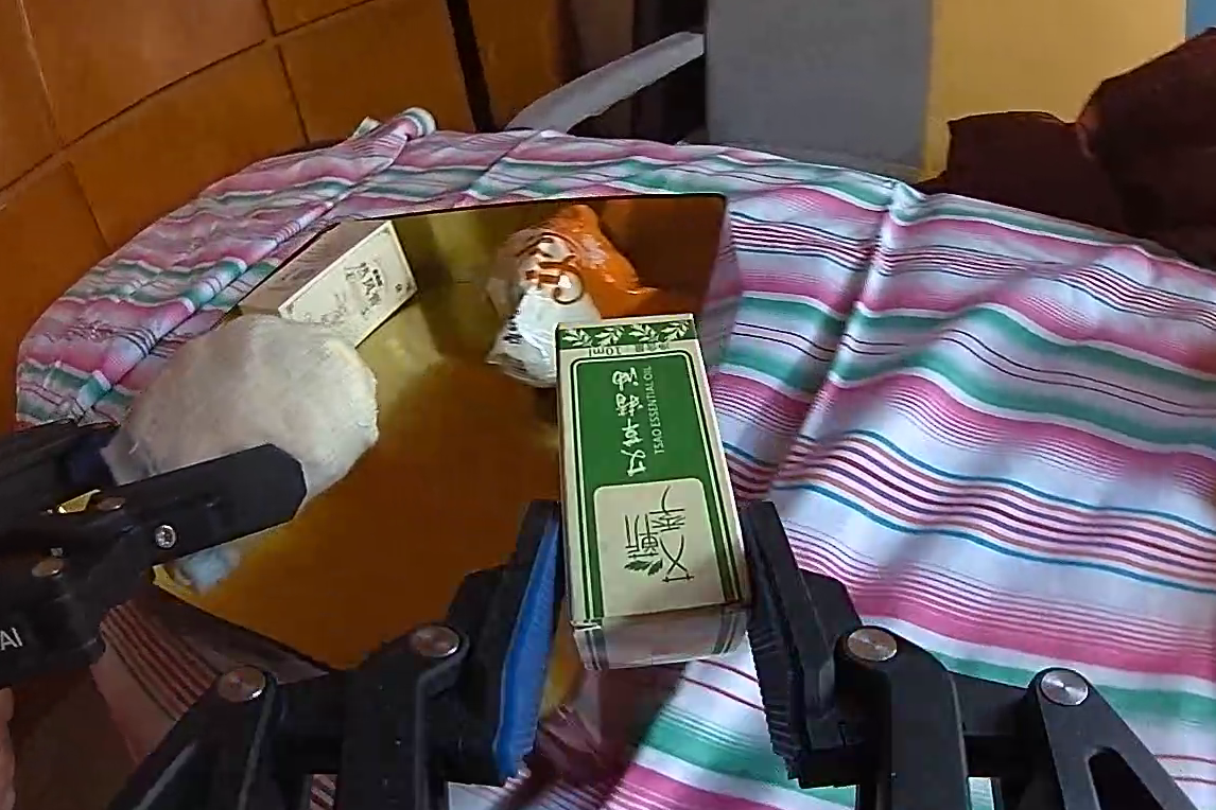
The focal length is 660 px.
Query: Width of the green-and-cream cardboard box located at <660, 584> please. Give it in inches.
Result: 1.2 inches
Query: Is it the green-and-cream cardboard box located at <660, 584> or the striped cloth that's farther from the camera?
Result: the striped cloth
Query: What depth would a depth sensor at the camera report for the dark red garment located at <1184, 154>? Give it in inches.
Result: 12.7 inches
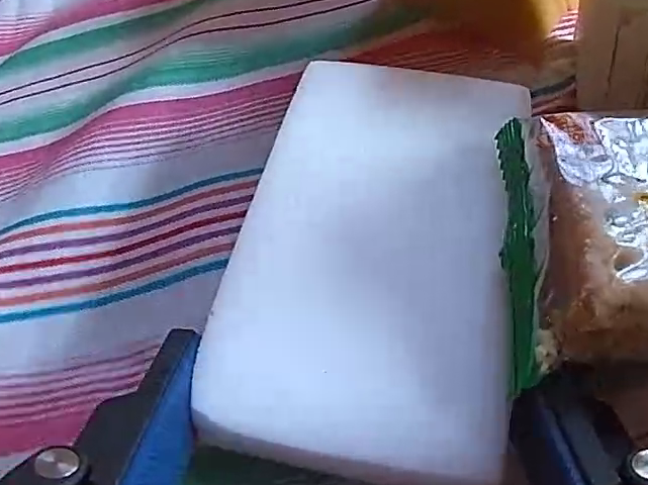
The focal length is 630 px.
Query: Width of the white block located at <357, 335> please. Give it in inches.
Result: 2.2 inches
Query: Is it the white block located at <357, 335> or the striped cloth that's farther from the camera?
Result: the striped cloth
